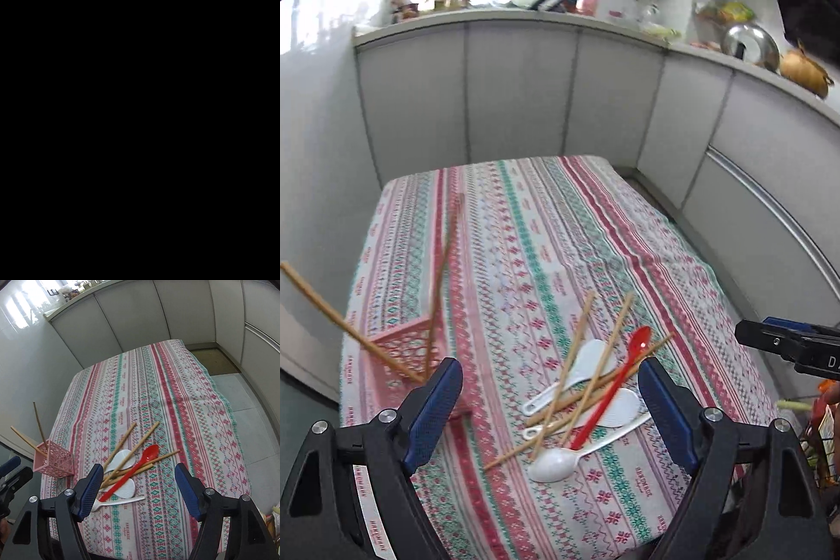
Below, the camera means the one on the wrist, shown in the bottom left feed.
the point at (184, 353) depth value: 462 mm.
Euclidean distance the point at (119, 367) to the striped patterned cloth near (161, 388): 246 mm.
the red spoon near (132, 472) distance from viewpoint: 269 mm.
